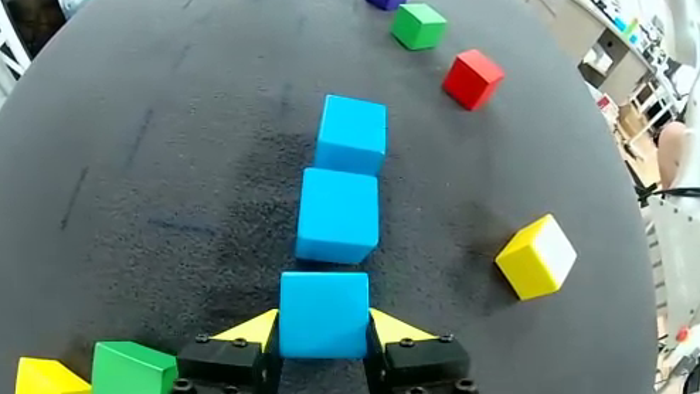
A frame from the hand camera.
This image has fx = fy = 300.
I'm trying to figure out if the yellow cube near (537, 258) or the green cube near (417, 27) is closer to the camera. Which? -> The yellow cube
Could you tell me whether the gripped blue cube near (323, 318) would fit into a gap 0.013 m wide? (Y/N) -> N
